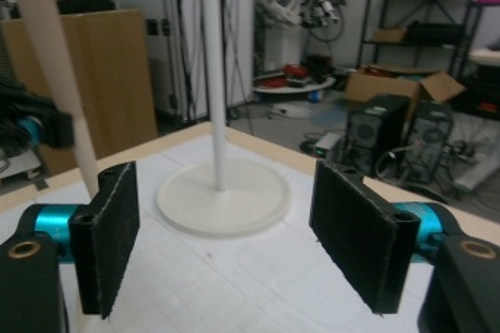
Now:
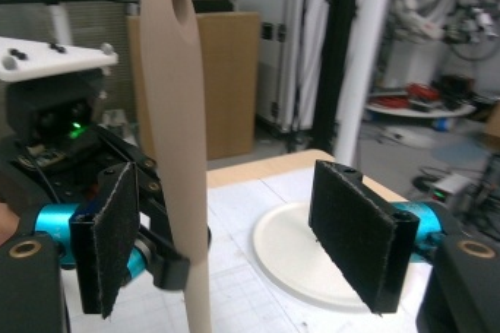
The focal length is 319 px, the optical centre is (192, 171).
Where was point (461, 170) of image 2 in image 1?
[333, 130]
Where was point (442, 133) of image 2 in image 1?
[315, 104]
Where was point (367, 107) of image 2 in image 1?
[254, 89]
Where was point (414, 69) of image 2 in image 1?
[285, 52]
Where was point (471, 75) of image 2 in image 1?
[328, 53]
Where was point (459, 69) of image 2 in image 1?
[319, 49]
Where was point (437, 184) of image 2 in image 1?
[317, 144]
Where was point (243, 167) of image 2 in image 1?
[143, 146]
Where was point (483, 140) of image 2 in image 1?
[345, 105]
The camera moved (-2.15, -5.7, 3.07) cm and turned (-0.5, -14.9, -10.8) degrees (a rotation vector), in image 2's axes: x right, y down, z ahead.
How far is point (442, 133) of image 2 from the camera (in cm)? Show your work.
In image 1: (315, 104)
Lens distortion: small
With the camera's turn undone = (315, 104) rotated by (0.5, 14.9, 10.8) degrees = (437, 127)
Parallax in y = 127 - 133 = -6 px, too small to triangulate
Depth by eye ≈ 245.4 cm
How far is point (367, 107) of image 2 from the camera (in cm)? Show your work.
In image 1: (254, 89)
Lens distortion: small
With the camera's turn undone = (254, 89) rotated by (0.5, 14.9, 10.8) degrees = (363, 101)
Parallax in y = 101 - 107 = -6 px, too small to triangulate
Depth by eye ≈ 265.6 cm
